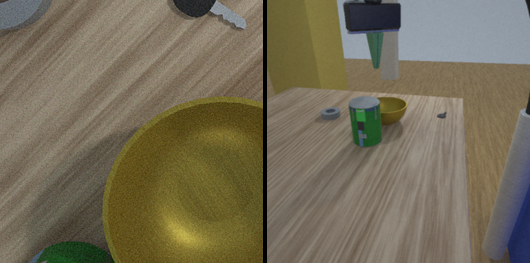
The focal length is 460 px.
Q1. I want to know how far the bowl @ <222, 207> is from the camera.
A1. ~30.0 centimetres

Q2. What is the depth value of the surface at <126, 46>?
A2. ~29.0 centimetres

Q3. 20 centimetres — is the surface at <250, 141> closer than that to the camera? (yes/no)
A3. no

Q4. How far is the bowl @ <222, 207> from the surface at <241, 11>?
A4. ~12.8 centimetres

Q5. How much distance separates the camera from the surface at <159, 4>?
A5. ~28.3 centimetres

